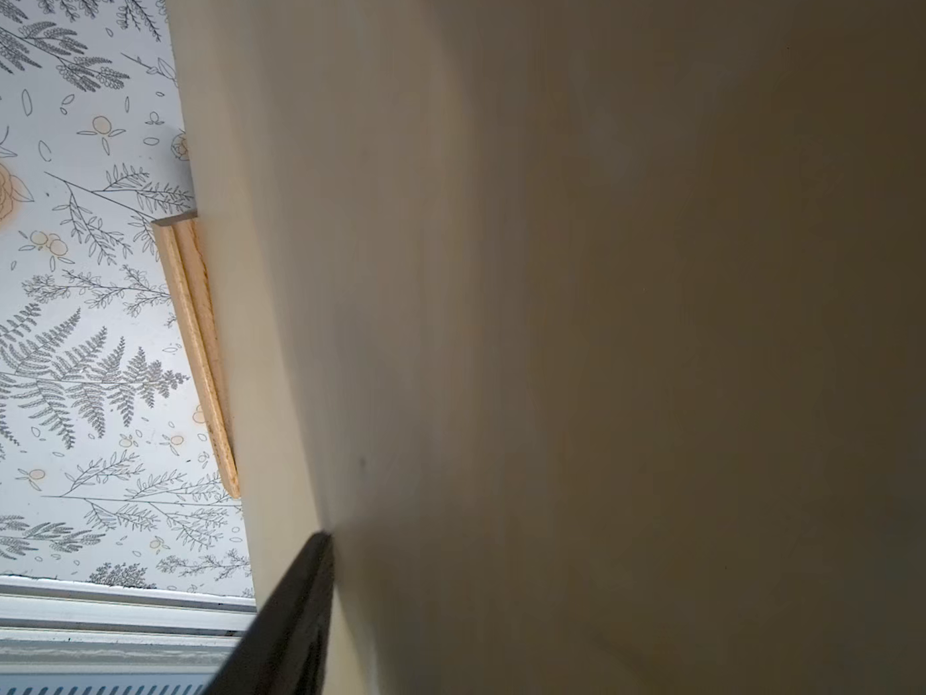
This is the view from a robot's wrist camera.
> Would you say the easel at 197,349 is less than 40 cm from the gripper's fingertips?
yes
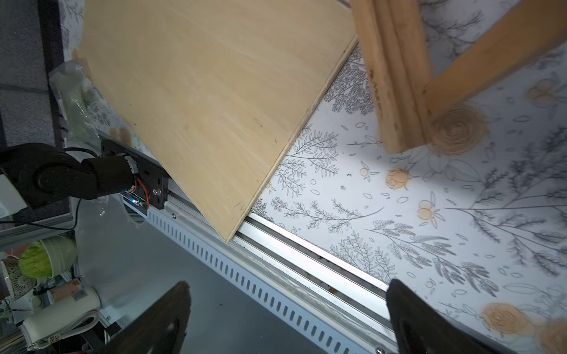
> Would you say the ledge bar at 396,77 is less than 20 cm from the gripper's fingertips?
yes
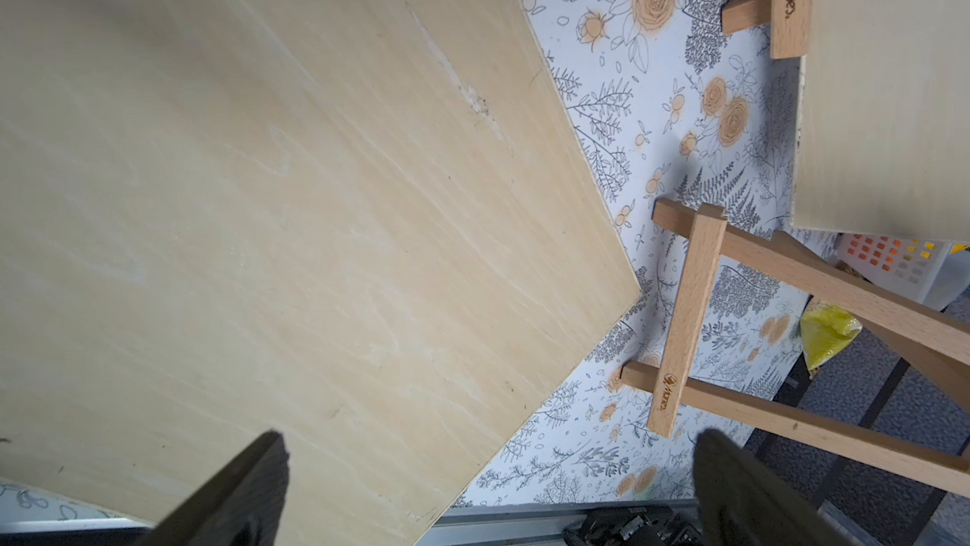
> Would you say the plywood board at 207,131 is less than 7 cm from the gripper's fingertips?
no
